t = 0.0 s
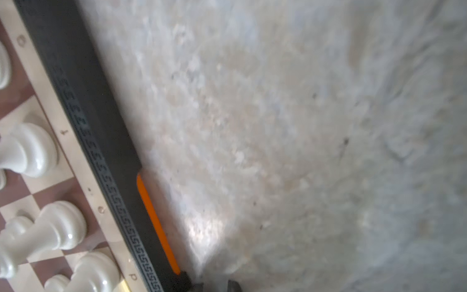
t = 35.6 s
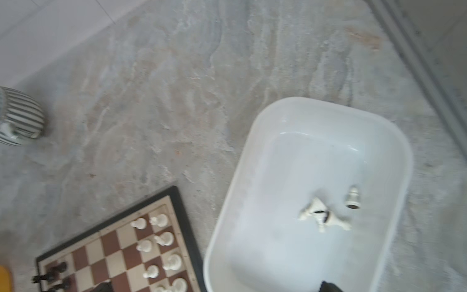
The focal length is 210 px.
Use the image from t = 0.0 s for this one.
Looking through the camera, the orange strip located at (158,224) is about 8.6 cm away.
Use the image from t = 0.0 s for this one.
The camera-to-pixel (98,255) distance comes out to 8.3 cm.
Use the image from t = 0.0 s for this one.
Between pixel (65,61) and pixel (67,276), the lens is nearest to pixel (65,61).
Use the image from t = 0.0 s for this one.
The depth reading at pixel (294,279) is 7.7 cm.
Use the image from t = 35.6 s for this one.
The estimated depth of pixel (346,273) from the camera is 24.2 cm.
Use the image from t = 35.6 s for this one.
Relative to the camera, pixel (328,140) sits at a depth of 30.2 cm.
